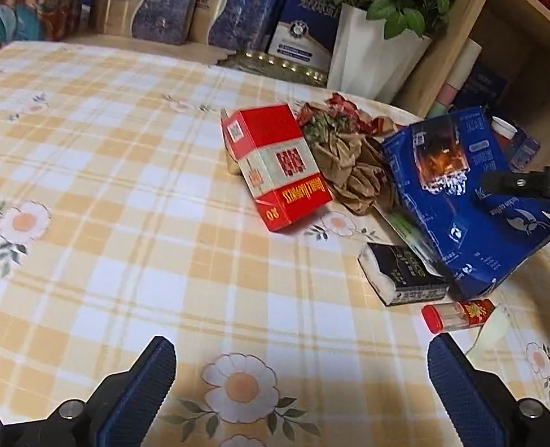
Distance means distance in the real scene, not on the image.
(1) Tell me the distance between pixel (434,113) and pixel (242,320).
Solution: 0.603 metres
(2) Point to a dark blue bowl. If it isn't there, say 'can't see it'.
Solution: can't see it
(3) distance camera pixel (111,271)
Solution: 0.186 metres
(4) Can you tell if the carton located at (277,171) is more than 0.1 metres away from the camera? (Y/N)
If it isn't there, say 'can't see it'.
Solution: Y
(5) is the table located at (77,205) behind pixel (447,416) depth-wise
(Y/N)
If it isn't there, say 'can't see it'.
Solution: Y
